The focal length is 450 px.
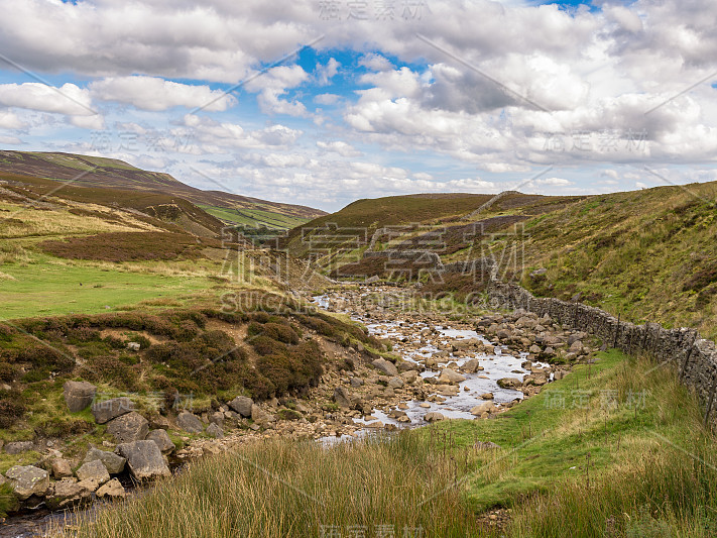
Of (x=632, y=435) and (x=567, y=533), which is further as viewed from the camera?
(x=632, y=435)

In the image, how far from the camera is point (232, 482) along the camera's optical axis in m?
6.63

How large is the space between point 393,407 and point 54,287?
2093 cm

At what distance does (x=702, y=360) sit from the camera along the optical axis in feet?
35.1

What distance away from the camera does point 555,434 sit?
11.4m

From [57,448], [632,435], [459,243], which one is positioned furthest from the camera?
[459,243]

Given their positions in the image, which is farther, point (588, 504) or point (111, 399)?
point (111, 399)

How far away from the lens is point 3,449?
11.6 meters

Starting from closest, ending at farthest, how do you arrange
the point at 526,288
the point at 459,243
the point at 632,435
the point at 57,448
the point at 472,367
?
the point at 632,435, the point at 57,448, the point at 472,367, the point at 526,288, the point at 459,243

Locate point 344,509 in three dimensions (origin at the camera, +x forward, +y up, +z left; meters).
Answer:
(5.90, -3.18, 0.18)

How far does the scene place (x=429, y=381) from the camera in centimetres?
2128

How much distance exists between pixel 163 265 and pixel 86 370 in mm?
25972

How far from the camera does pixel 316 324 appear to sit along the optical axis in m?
25.2

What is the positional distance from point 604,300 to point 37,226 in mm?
51189

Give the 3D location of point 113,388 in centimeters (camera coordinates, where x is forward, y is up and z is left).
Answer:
(1489, -392, 805)

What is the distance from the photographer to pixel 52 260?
34.7m

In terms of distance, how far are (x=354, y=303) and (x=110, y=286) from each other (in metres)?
24.4

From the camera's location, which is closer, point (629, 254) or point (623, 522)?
point (623, 522)

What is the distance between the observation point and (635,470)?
6361 millimetres

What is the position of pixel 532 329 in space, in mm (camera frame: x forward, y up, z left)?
(29223, -4025, -11589)

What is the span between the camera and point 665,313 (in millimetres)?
19946

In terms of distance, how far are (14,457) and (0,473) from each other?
951 mm

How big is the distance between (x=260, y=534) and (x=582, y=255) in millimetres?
35939
